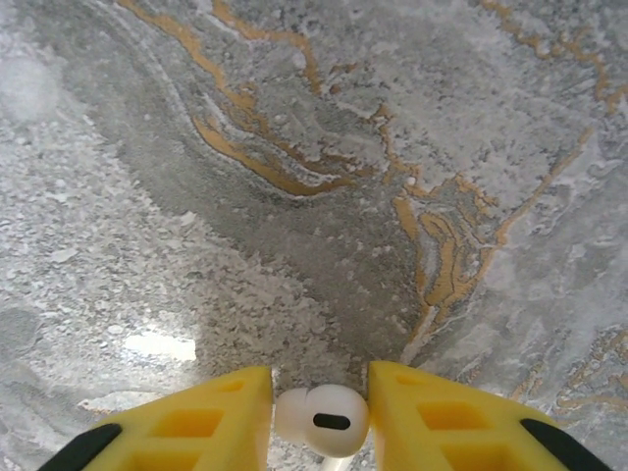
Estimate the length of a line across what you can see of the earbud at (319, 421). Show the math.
Real span ≈ 2.2 cm
Edges: (275, 421), (368, 421)
Apparent span = 368 - 275 = 93 px
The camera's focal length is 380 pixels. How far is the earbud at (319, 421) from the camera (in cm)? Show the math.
Distance = focal length * real span / apparent span = 380 * 2.2 / 93 = 9.0 cm
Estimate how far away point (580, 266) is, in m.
0.086
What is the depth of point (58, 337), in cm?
9.0
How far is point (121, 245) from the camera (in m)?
0.084
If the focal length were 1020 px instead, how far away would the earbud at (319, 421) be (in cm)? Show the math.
Distance = focal length * real span / apparent span = 1020 * 2.2 / 93 = 24.1 cm
